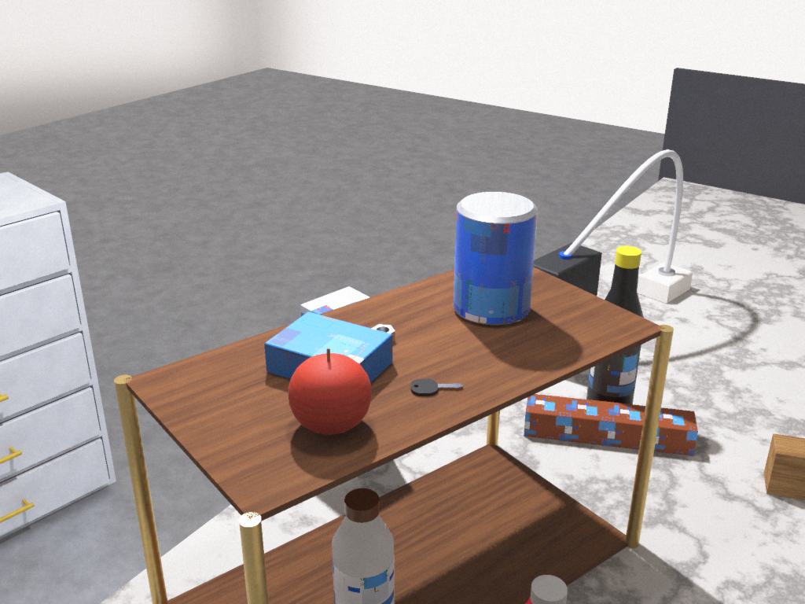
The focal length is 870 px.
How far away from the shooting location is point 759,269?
5.140ft

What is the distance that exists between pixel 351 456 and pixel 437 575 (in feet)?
1.00

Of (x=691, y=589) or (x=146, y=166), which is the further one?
(x=146, y=166)

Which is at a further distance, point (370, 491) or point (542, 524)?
point (542, 524)

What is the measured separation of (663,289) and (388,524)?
0.71 meters

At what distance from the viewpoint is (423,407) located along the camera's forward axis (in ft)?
2.29

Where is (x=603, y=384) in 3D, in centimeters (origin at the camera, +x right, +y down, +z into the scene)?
(25.7, 10.6, 111.8)

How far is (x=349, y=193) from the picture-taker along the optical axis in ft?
13.94

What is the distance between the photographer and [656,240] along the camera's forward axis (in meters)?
1.69

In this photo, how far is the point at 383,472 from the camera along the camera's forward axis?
104.5cm

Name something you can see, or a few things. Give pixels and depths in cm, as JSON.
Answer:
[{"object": "box", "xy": [323, 336], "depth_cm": 74.4}, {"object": "can", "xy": [494, 258], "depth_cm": 78.4}]

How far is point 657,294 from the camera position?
57.01 inches

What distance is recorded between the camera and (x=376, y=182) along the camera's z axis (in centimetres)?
439.4

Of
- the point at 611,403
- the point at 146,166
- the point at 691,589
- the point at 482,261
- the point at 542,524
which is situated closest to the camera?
the point at 482,261

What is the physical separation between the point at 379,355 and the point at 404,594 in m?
0.28

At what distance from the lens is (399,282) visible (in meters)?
3.35

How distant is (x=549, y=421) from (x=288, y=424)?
0.50m

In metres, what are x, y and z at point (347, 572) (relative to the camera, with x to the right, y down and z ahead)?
(-0.047, 0.234, 0.757)
